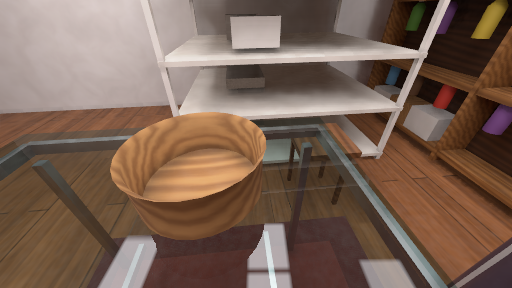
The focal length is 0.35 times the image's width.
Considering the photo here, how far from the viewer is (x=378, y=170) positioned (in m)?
1.65

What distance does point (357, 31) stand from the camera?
8.273 ft

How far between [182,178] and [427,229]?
4.986 feet

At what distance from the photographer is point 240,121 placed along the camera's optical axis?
1.487ft

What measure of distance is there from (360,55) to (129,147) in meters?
1.36

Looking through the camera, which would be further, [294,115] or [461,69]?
[461,69]

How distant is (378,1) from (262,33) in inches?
81.53

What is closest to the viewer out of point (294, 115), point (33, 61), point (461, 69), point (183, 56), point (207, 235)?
point (207, 235)

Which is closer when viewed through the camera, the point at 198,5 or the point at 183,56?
the point at 183,56

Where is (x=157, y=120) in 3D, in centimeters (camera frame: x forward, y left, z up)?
(244.4, 124.1, 29.6)

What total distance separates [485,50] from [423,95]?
566 millimetres

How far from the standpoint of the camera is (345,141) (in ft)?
3.81

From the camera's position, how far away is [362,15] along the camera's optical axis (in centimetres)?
242.4

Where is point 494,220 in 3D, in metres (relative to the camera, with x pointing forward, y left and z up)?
(1.249, -1.537, -0.493)

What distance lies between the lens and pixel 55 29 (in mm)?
2203

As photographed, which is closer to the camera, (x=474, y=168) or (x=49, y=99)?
(x=474, y=168)

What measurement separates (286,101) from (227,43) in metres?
0.75

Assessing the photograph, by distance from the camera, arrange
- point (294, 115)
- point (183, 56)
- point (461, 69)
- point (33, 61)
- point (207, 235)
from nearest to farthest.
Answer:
point (207, 235)
point (183, 56)
point (294, 115)
point (461, 69)
point (33, 61)

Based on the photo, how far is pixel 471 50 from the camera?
1.58m

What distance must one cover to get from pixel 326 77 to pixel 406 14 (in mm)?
1039

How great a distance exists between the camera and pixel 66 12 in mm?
2128

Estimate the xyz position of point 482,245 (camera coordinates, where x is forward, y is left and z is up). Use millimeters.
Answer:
(1120, -1308, -586)

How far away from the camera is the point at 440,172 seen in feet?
5.30
